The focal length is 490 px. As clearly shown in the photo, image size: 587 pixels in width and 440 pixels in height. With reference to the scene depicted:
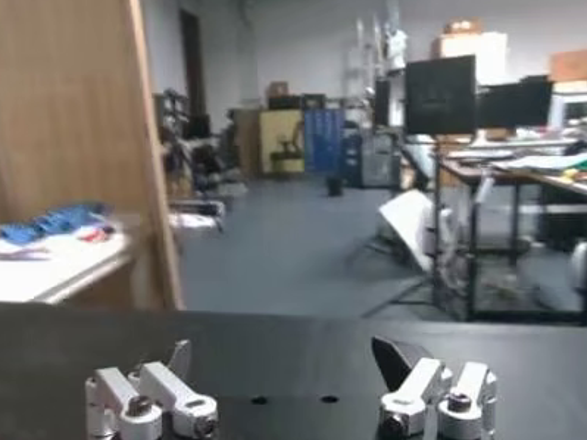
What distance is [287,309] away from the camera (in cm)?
276.1

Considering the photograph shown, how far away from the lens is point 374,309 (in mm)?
2565

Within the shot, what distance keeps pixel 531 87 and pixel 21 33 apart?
3.48 metres

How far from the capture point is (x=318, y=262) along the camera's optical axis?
11.685 feet

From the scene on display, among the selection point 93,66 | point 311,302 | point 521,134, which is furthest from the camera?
point 521,134

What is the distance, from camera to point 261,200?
604.9 centimetres

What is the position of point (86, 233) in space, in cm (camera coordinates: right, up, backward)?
(-48.5, -3.1, -109.6)

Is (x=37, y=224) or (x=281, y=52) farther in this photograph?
(x=281, y=52)

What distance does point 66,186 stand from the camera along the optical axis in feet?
5.11

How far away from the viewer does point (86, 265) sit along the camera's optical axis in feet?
3.35

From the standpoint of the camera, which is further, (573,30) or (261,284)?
(573,30)

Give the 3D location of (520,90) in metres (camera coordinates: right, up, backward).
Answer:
(1.670, 0.956, -3.729)

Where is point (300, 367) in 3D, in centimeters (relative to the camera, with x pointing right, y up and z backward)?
(0.7, -16.3, -53.2)

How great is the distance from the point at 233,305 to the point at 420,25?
19.500 ft

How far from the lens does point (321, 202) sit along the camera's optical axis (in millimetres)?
5752

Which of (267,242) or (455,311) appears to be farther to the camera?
(267,242)

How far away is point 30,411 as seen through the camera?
0.46m

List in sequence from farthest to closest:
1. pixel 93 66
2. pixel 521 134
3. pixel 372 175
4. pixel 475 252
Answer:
1. pixel 372 175
2. pixel 521 134
3. pixel 475 252
4. pixel 93 66

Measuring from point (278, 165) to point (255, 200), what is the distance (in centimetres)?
184.4

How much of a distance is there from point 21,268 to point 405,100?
1.79 m

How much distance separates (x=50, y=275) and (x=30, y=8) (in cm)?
95.6

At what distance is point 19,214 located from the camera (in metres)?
1.56

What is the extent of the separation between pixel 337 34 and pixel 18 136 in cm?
657.0
